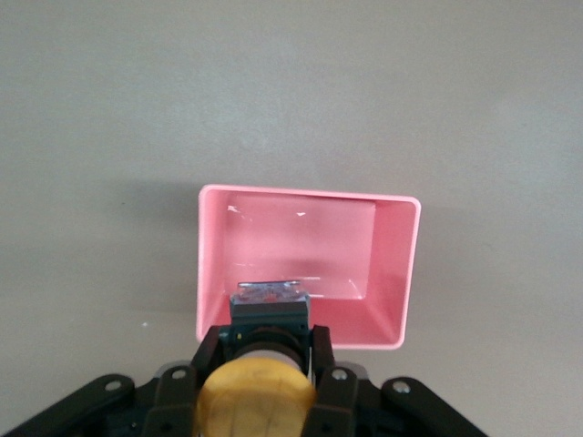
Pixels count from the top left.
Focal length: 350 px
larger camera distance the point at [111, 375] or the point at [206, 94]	the point at [206, 94]
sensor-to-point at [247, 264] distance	30.2cm
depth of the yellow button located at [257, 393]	10.2cm
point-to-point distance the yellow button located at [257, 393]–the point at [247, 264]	20.3cm
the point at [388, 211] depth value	27.9cm
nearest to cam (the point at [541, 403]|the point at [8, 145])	the point at [8, 145]
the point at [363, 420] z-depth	10.5cm
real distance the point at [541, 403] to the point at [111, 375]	41.5cm
